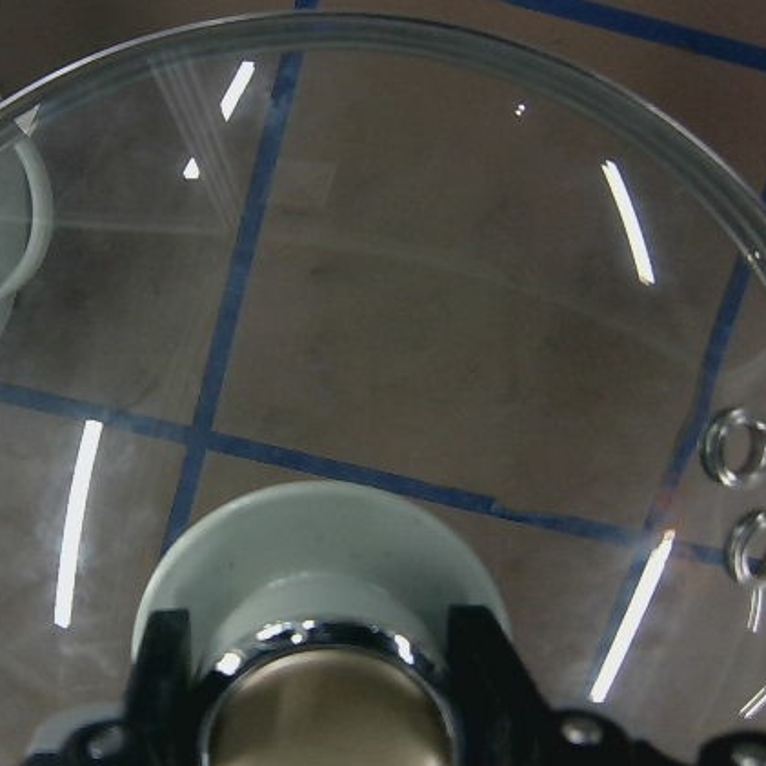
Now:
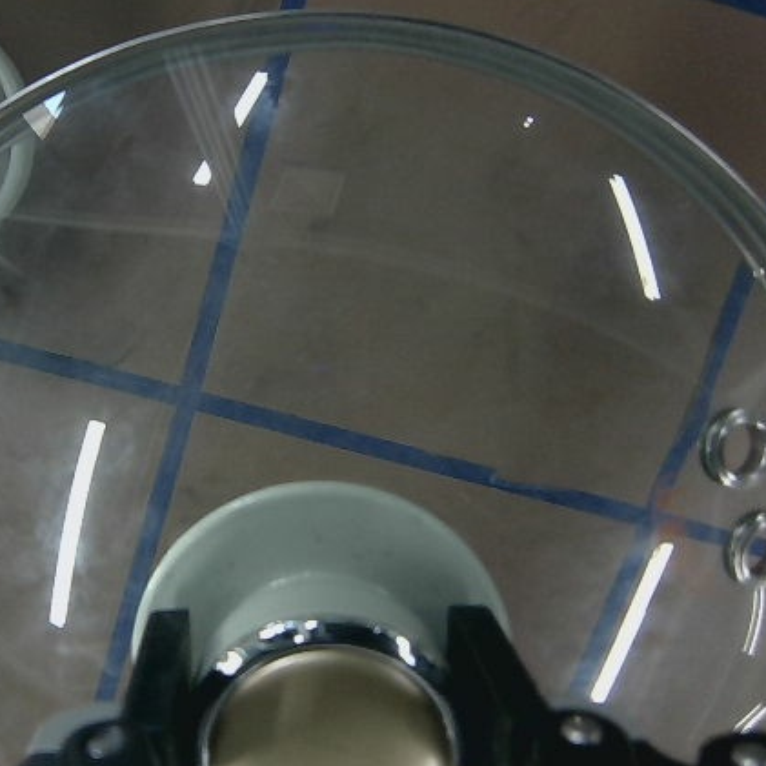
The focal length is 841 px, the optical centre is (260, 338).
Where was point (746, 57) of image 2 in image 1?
[721, 101]
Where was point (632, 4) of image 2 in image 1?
[609, 56]
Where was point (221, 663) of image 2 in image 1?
moved
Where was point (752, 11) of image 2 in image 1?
[724, 58]
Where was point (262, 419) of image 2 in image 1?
[271, 458]
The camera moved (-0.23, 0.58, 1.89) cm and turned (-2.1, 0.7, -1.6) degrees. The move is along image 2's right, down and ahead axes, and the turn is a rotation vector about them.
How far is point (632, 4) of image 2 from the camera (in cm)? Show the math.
In image 1: (609, 56)
Lens distortion: small
Corrected for the turn = (609, 56) rotated by (2.1, -0.7, 1.6) degrees = (610, 33)
Parallax in y = 33 - 4 = 29 px
Pixels from centre = 33 - 338 = -305 px
Depth = (focal length * move down - pixels from centre * move ahead) / parallax = (841 * 0.58 - (-305) * 1.89) / 29 = (487.78 - (-576.45)) / 29 = 1064.23 / 29 = 36.7 cm
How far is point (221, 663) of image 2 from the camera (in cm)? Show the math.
In image 1: it moved, so can't triangulate
Depth: about 12.8 cm
